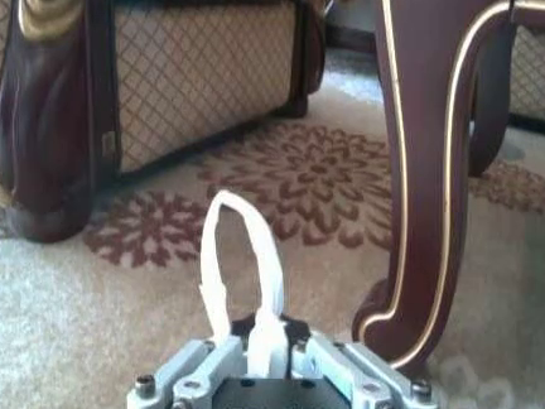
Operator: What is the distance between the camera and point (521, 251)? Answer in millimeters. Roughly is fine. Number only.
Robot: 747
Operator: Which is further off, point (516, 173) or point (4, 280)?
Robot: point (516, 173)
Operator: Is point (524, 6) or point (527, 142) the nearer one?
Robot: point (524, 6)
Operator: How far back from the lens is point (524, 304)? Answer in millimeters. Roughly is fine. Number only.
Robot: 623
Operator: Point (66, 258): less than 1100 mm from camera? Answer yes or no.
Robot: Yes.
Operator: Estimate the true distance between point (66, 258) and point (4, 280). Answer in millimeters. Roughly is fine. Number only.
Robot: 80
